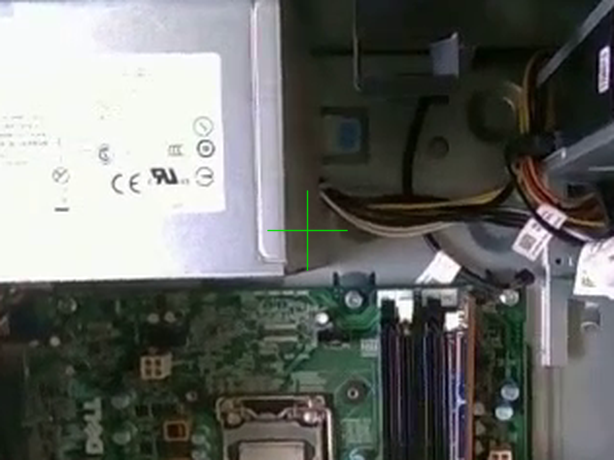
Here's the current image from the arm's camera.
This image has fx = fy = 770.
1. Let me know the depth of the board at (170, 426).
Roughly 35.7 cm.
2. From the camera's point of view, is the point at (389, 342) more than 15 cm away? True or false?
True.
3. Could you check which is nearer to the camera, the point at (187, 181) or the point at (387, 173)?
The point at (187, 181).
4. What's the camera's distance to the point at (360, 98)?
Roughly 36.8 cm.
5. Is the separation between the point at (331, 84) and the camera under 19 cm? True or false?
False.
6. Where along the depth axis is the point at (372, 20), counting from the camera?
Roughly 21.6 cm.
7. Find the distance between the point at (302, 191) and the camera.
Roughly 26.2 cm.
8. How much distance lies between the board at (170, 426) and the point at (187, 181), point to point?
Roughly 17.6 cm.
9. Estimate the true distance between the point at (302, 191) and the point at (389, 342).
Roughly 11.4 cm.
